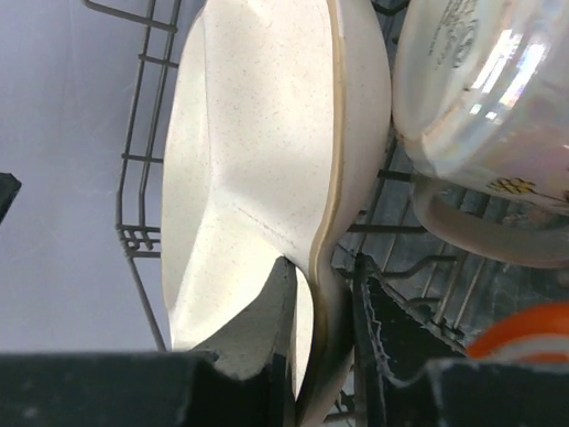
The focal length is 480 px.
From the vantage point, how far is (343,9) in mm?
114

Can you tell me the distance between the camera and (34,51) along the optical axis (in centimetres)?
42.5

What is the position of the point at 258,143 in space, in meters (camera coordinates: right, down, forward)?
(-0.008, -0.023, 0.161)

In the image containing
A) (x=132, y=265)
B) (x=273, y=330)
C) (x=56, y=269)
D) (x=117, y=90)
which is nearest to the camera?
(x=273, y=330)

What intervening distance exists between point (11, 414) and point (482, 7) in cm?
11.7

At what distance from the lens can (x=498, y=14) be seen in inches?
3.76

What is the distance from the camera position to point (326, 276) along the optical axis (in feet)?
0.388

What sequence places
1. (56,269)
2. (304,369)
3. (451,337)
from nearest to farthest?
(304,369), (451,337), (56,269)

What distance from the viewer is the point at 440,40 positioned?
0.130 metres

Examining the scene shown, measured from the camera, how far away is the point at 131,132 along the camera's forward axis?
439 mm

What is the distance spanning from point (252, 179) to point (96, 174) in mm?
364

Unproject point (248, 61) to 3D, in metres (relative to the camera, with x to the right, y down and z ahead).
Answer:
(-0.012, -0.054, 0.169)

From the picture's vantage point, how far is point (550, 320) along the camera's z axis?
0.367 ft

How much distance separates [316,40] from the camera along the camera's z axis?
0.401 feet

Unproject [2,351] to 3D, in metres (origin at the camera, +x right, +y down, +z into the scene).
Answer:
(-0.287, 0.142, 0.517)

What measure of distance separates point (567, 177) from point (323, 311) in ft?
0.213

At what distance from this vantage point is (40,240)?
48.7cm

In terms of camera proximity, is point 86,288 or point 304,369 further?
point 86,288

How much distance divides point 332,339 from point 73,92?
1.358 ft

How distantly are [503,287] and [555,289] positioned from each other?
32 mm

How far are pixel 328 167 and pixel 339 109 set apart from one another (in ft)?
0.045

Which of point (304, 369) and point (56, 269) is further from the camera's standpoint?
point (56, 269)

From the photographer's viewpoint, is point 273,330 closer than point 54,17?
Yes
